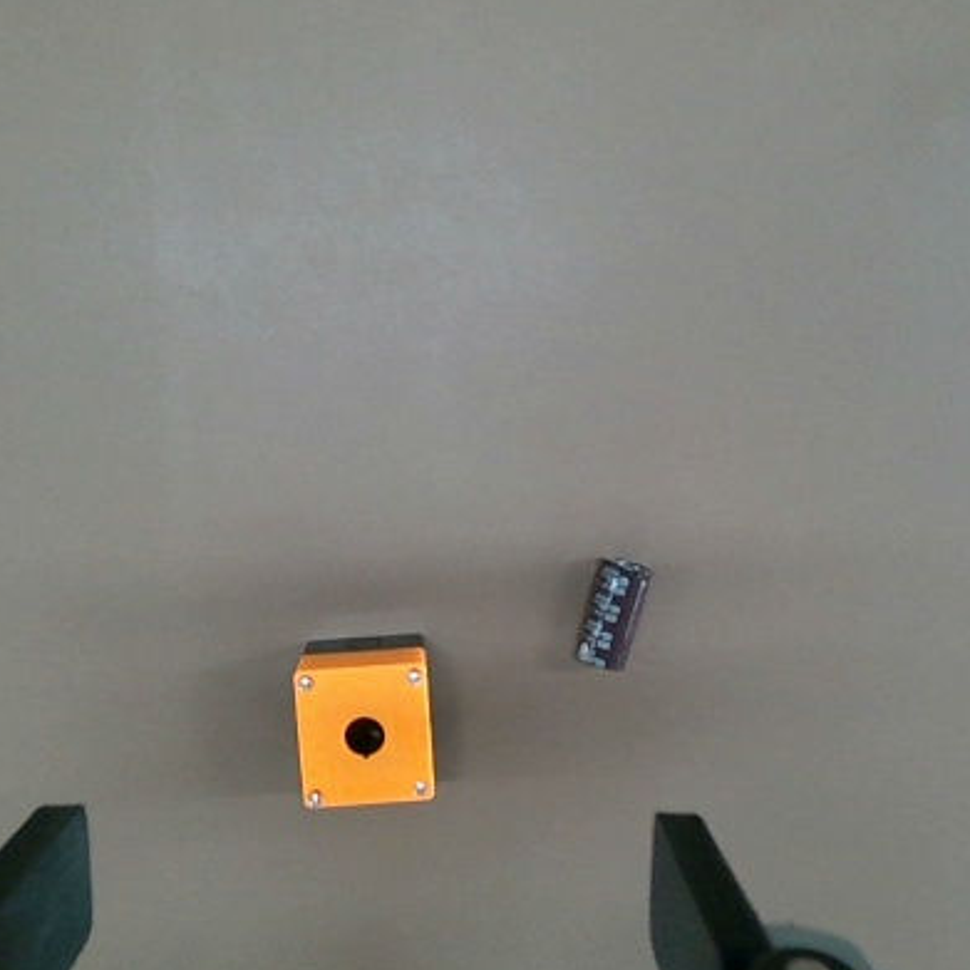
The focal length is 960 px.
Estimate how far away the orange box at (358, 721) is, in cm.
51.6
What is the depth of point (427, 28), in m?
0.537
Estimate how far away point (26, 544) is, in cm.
56.3
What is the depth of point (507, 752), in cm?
58.8
